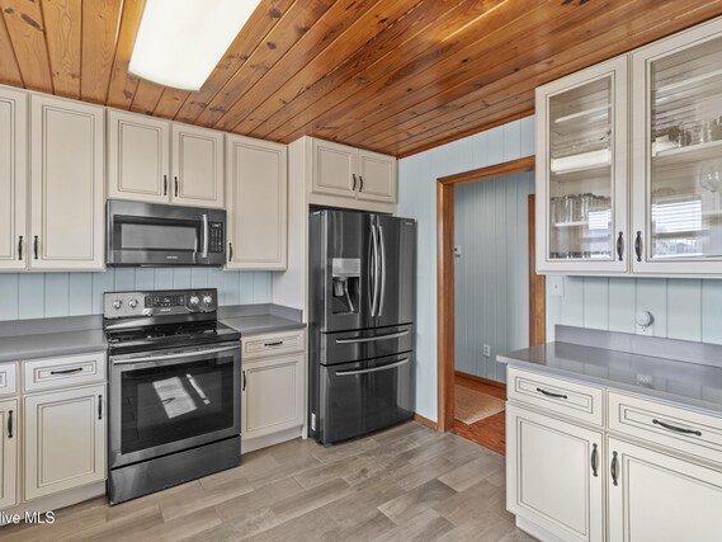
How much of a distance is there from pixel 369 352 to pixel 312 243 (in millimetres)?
952

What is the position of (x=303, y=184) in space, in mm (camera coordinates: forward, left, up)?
(2999, 440, 660)

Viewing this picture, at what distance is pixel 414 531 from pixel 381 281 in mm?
1654

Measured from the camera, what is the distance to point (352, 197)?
325 centimetres

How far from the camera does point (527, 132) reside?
102 inches

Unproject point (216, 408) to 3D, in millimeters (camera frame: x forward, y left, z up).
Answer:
(2524, 942, -890)

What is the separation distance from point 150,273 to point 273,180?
115cm

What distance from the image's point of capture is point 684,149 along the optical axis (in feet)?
5.72

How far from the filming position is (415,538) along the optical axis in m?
1.97

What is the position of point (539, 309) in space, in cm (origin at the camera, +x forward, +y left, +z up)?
(255, -113, -24)

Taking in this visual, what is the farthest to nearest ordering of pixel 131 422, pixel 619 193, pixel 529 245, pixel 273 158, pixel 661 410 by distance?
pixel 529 245, pixel 273 158, pixel 131 422, pixel 619 193, pixel 661 410

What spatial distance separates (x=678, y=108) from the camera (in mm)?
1764

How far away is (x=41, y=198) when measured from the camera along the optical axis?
222 cm

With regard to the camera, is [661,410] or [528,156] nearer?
[661,410]

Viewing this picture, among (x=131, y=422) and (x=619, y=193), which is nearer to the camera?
(x=619, y=193)

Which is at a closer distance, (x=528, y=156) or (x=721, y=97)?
(x=721, y=97)

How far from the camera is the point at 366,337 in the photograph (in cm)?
306

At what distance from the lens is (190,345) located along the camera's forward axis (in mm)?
2389

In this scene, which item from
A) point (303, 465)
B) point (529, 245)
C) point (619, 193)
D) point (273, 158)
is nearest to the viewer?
point (619, 193)

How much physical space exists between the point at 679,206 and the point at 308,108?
78.7 inches

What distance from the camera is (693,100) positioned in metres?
1.73

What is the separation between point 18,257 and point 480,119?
2.95m

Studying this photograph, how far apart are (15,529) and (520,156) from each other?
11.7 feet
